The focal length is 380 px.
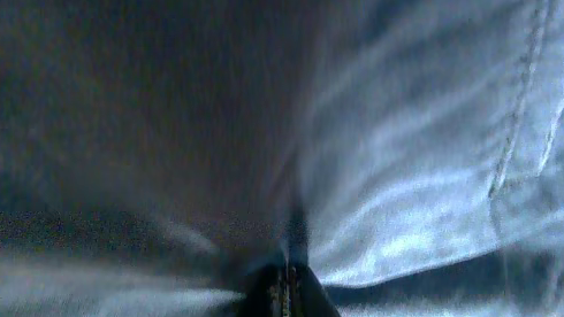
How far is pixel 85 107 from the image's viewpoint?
3.40 inches

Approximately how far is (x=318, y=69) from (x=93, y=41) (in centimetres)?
5.2

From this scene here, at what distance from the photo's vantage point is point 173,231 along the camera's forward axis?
0.111 m

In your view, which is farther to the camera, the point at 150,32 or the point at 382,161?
the point at 382,161

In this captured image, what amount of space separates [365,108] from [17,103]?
3.42 inches

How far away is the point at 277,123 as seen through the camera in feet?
0.329

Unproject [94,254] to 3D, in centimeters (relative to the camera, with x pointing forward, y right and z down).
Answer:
(11.0, -5.5, 2.8)

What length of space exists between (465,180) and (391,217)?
0.030m

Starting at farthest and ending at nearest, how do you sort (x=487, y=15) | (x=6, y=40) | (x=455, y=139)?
1. (x=455, y=139)
2. (x=487, y=15)
3. (x=6, y=40)

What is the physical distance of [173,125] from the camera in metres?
0.093

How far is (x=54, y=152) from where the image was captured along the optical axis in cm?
9.2

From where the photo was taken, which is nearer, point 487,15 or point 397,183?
point 487,15

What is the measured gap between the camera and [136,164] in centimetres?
9.7

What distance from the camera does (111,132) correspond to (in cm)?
9.1

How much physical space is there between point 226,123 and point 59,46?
0.040 m

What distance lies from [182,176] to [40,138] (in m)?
0.034

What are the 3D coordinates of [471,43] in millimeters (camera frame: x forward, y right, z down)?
(102, 52, -32)

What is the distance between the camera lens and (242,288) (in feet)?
0.419

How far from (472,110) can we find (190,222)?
0.093 m

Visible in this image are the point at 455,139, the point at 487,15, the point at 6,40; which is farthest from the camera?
the point at 455,139

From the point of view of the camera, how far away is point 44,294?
0.371ft

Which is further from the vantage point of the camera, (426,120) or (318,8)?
(426,120)

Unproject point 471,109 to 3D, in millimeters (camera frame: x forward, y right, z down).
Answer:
(115, 59, -15)
